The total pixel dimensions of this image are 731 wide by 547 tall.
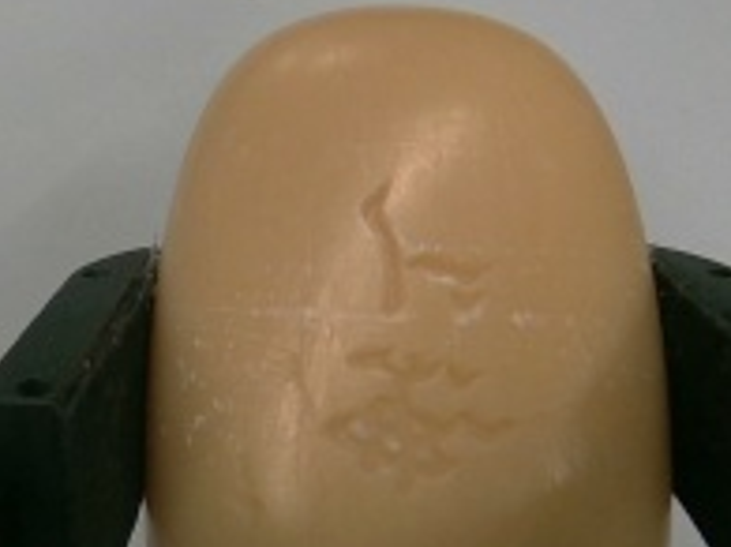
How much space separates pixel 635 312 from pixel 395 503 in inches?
1.30

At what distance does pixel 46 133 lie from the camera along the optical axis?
182 millimetres

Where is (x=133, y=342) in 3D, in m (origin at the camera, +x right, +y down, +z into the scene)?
(-0.024, 0.007, 0.083)

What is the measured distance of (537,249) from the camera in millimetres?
83

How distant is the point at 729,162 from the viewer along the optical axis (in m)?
0.188

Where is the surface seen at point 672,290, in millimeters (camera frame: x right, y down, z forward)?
(34, 2, 92)

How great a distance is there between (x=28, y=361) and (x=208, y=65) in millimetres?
133

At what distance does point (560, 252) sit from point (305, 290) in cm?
2.6

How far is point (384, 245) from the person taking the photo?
8.1cm

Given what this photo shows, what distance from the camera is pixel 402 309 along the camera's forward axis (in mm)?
79

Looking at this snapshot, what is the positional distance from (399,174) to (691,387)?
0.038m

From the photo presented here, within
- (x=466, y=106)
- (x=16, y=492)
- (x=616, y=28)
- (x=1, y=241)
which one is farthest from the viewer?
(x=616, y=28)

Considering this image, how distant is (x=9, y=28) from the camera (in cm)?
19.3

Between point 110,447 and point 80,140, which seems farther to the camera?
point 80,140

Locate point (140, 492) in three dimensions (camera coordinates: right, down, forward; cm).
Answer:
(-2.4, 2.3, 8.5)

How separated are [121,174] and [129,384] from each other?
107 millimetres

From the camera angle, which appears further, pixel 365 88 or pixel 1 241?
pixel 1 241

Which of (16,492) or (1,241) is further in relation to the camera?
(1,241)

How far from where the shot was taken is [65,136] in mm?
182

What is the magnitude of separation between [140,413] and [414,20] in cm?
5.4

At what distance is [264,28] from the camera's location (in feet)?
0.647

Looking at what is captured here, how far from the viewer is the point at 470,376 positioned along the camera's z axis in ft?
0.256

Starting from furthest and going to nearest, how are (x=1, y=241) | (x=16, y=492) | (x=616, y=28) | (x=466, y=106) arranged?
(x=616, y=28), (x=1, y=241), (x=466, y=106), (x=16, y=492)
